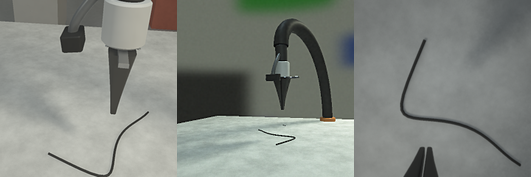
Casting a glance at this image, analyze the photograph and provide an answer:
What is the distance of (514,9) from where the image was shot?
19.5 cm

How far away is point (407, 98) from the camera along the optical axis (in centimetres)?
20.8

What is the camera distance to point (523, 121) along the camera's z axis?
218 mm

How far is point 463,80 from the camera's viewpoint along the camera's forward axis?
0.207m

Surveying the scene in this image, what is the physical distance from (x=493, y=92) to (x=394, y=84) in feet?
0.496

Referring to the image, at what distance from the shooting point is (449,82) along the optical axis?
0.207 meters

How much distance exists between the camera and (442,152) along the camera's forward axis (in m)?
0.222

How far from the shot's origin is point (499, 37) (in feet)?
0.654

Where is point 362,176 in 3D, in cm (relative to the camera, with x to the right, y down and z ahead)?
(-13.3, 14.6, 22.4)

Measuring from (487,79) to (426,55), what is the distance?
0.322 feet

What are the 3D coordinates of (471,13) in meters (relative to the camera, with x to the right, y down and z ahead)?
(0.040, -0.106, 0.194)

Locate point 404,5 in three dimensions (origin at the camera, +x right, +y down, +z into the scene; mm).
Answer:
(-54, -115, 190)

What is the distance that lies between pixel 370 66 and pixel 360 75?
2.1 cm

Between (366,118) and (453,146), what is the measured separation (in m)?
0.145

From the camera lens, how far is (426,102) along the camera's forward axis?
0.688ft

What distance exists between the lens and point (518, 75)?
208 millimetres

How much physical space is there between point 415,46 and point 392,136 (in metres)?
0.146
